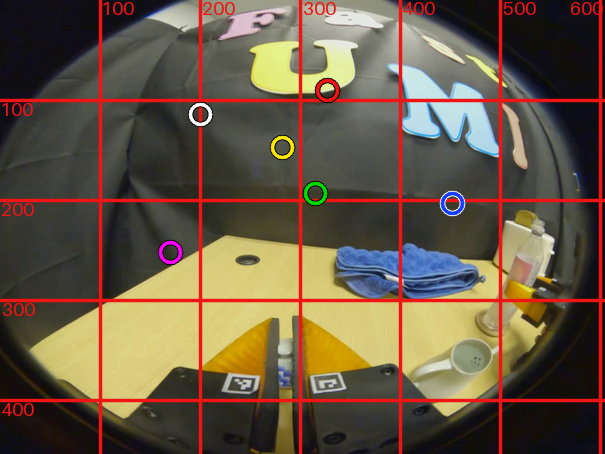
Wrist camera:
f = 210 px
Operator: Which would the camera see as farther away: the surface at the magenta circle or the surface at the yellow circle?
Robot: For the surface at the magenta circle versus the surface at the yellow circle, the deeper object is the surface at the magenta circle.
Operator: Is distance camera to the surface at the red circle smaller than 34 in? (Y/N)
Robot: Y
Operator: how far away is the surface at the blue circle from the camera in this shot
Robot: The surface at the blue circle has a depth from the camera of 17.7 in.
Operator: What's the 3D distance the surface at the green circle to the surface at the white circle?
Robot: The Euclidean distance from the surface at the green circle to the surface at the white circle measures 17.3 in.
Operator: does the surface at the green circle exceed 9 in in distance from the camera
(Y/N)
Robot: Y
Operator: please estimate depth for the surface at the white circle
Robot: The picture puts the surface at the white circle at a depth of 18.0 in.
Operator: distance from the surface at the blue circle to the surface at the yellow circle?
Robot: The 3D distance between the surface at the blue circle and the surface at the yellow circle comes to 19.7 in.
